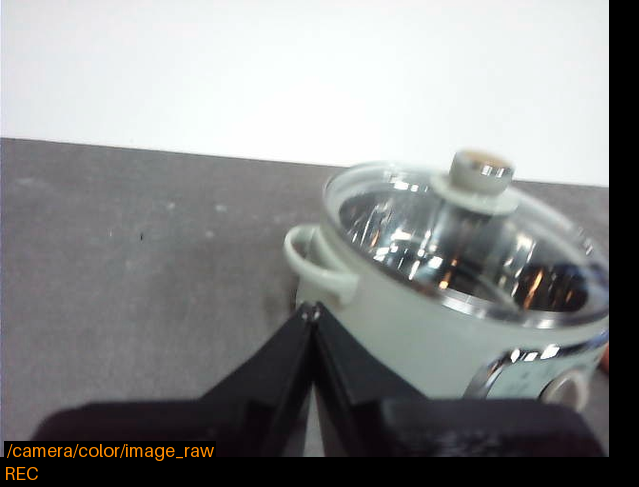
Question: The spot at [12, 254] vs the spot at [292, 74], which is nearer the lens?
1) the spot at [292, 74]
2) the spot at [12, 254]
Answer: 2

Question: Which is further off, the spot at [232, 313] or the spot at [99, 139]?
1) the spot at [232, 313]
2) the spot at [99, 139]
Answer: 2

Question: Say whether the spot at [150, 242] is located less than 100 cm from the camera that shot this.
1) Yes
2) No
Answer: 1

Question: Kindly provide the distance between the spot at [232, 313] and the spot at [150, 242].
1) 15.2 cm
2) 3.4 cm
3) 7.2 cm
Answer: 1

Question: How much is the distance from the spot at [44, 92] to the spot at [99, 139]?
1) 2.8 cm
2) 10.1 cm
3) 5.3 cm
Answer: 2

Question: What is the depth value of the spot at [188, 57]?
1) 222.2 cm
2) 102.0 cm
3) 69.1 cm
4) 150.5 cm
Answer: 3

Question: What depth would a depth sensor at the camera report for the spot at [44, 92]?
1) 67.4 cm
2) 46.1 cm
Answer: 1

